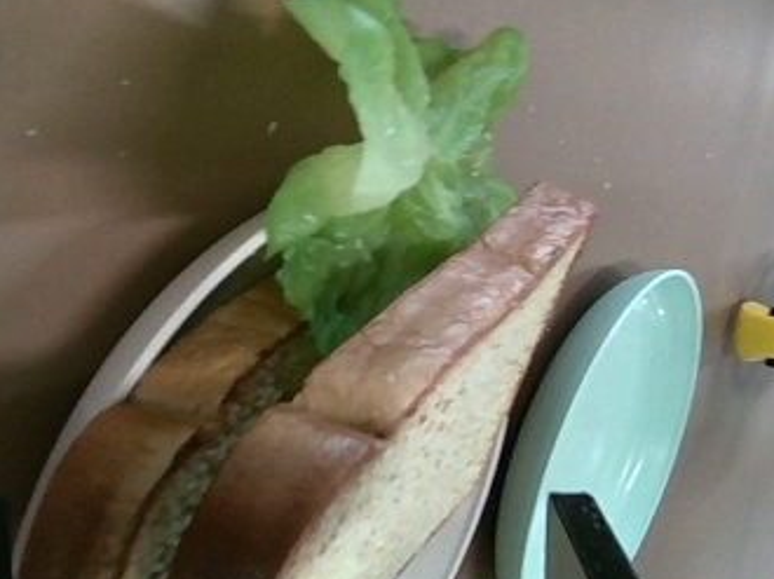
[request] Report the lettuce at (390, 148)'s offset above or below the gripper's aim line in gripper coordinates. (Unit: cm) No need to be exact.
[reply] up: 6
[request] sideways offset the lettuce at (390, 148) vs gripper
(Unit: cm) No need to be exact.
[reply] right: 2
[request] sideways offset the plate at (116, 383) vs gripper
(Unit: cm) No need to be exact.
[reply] left: 3
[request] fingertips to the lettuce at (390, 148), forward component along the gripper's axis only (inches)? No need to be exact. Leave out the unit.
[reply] 2
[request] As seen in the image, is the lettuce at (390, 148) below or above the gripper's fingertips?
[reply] Above.
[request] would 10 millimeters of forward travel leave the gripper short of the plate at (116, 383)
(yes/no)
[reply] Yes.
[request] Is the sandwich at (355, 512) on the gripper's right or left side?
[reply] right
